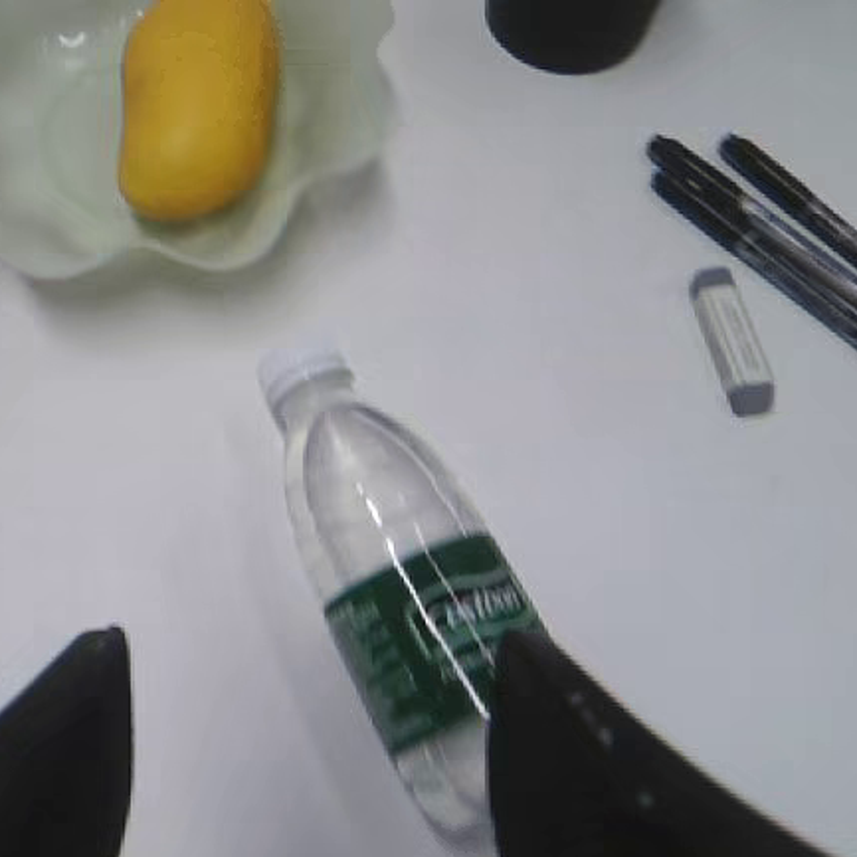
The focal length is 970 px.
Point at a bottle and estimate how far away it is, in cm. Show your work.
Pixel: (416, 584)
Opposite edges: (329, 620), (492, 539)
Size in the image = sqrt((492 - 329)**2 + (620 - 539)**2) = 182 px
True size ~ 5.8 cm
Depth = focal length * true size / size in the image = 970 * 5.8 / 182 = 30.9 cm
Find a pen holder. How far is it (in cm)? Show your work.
Pixel: (574, 38)
Opposite edges: (495, 37), (642, 37)
Size in the image = 642 - 495 = 147 px
True size ~ 6.6 cm
Depth = focal length * true size / size in the image = 970 * 6.6 / 147 = 43.6 cm
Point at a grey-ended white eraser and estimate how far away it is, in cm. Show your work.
Pixel: (729, 331)
Opposite edges: (705, 269), (759, 411)
Size in the image = sqrt((759 - 705)**2 + (411 - 269)**2) = 152 px
True size ~ 6.1 cm
Depth = focal length * true size / size in the image = 970 * 6.1 / 152 = 38.9 cm
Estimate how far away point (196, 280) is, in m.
0.400
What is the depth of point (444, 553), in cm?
30.2
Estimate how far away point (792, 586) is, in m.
0.351
